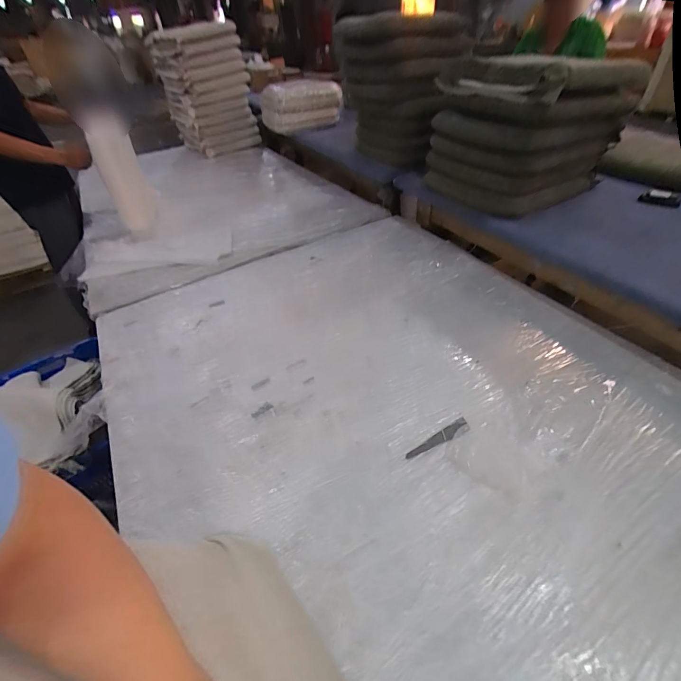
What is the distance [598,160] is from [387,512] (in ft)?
4.287

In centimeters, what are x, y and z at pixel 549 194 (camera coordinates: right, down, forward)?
(64.7, -45.3, 112.5)

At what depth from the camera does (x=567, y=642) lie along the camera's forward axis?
0.506 m

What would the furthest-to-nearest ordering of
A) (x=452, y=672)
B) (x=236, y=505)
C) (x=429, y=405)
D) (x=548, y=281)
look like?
(x=548, y=281) → (x=429, y=405) → (x=236, y=505) → (x=452, y=672)

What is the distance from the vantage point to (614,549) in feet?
1.939

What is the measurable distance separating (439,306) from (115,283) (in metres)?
1.155

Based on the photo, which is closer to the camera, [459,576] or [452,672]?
[452,672]

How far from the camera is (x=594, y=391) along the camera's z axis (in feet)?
2.612

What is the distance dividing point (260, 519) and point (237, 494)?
7.0 cm

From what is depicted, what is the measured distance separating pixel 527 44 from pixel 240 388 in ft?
6.246

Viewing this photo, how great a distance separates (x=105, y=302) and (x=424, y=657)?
138.4 centimetres

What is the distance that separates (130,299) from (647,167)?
5.922 ft

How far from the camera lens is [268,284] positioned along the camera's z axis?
1233 mm

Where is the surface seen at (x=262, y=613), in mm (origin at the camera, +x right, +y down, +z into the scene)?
(-113, 399, 531)

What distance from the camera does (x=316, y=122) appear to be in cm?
211.2

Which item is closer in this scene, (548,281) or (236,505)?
(236,505)

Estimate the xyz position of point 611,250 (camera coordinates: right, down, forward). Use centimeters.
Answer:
(73.9, -24.5, 99.0)

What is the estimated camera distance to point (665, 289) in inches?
34.26

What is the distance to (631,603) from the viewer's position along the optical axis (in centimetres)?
53.7

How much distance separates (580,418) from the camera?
0.746 meters

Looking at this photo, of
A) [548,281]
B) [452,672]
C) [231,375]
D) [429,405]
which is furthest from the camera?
[548,281]

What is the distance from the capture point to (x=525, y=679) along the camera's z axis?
483mm

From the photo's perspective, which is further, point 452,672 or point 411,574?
point 411,574
